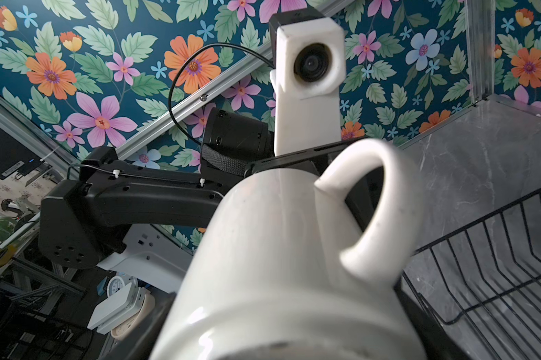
How far away is the rack at (x=504, y=279) from the hand's fingertips? 44.0 centimetres
